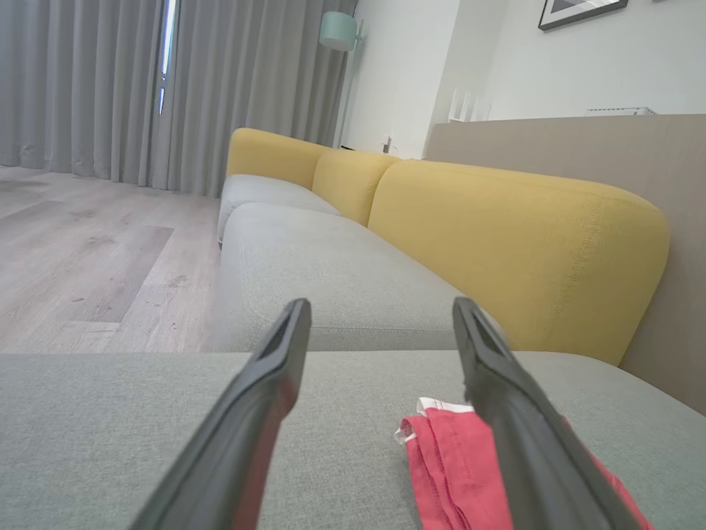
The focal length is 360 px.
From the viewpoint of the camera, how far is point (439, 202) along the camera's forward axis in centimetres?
115.9

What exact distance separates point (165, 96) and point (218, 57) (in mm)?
540

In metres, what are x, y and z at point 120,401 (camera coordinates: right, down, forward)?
(-0.180, 0.106, 0.283)

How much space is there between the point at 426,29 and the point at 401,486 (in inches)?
92.35

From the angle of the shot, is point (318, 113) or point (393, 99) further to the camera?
point (318, 113)

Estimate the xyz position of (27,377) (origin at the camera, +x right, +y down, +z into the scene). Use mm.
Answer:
(-265, 92, 297)

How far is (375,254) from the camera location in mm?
1014

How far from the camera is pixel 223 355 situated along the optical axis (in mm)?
388

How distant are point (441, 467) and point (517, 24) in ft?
7.017

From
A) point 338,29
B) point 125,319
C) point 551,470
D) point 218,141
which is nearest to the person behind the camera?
point 551,470

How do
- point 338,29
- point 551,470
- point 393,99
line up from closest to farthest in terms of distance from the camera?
point 551,470
point 393,99
point 338,29

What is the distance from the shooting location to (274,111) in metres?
3.343

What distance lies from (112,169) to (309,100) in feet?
5.807

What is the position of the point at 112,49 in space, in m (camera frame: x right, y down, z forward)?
(-1.845, -1.653, 2.879)

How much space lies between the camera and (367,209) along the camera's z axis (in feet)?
5.703

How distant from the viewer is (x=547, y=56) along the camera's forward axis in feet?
5.045

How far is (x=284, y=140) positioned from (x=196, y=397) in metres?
2.579

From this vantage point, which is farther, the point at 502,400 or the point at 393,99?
the point at 393,99

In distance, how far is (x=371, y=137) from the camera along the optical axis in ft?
8.654

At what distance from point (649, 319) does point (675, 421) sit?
0.466 m

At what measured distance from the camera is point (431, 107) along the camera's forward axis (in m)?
1.871

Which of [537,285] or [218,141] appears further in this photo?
[218,141]

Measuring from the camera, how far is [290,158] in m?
2.658
